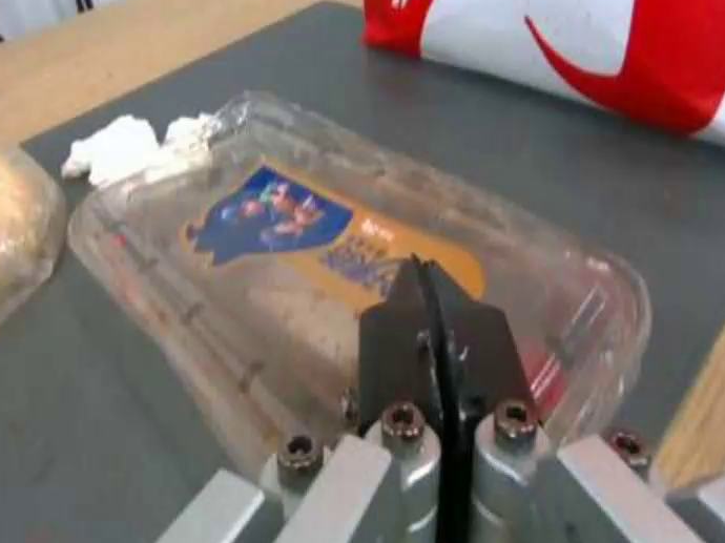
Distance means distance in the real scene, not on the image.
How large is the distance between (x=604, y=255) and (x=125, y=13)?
0.549m

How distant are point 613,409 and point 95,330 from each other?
0.203 meters

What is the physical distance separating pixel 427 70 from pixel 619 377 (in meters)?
0.232

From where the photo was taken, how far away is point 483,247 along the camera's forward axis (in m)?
0.231

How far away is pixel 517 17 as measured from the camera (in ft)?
0.891

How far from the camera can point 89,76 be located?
17.49 inches

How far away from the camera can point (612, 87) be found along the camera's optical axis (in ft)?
0.838

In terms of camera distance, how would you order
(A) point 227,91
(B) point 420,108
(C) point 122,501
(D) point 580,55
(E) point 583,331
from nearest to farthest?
(C) point 122,501
(E) point 583,331
(D) point 580,55
(B) point 420,108
(A) point 227,91

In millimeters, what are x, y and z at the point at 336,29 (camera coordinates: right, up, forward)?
(-21, 153, 437)

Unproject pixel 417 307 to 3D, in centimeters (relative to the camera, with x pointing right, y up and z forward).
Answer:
(1.4, -0.7, 13.2)

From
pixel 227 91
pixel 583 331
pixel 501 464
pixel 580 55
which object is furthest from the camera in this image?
pixel 227 91

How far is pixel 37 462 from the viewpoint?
0.579 ft

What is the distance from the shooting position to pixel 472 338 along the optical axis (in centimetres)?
11.8

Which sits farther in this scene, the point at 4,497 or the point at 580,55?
the point at 580,55

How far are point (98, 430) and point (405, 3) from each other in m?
0.260

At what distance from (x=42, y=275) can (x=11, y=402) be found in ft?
0.192

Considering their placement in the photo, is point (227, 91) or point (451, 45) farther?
point (227, 91)

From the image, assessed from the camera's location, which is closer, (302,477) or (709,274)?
(302,477)

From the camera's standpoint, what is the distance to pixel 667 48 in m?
0.226

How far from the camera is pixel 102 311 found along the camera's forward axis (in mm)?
226

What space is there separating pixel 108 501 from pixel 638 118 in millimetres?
270

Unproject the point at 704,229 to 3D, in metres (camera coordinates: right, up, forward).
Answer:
(0.145, 0.013, 0.212)

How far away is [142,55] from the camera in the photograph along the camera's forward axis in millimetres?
461
